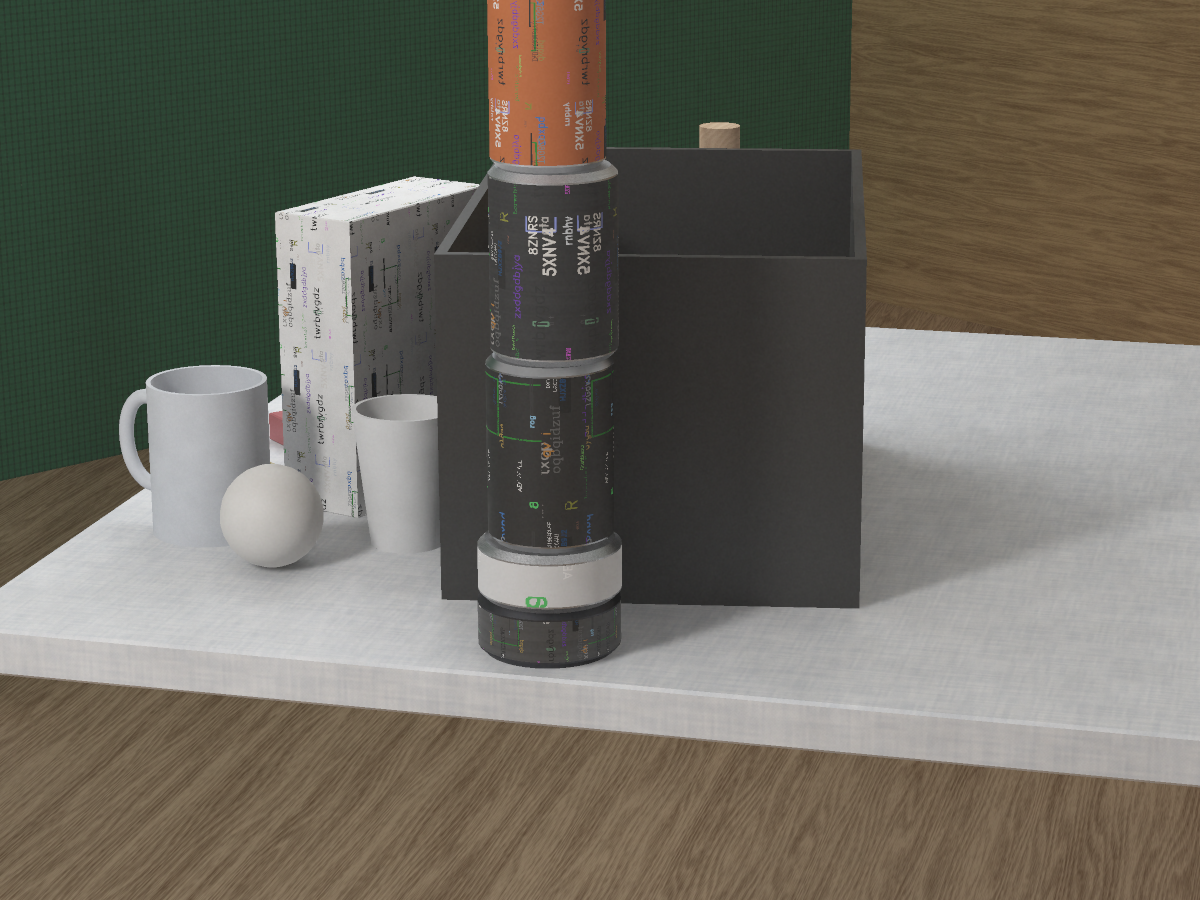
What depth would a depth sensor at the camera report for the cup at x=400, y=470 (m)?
1.83 metres
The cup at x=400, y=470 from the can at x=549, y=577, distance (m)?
0.24 metres
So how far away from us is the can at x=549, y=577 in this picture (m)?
1.62 metres
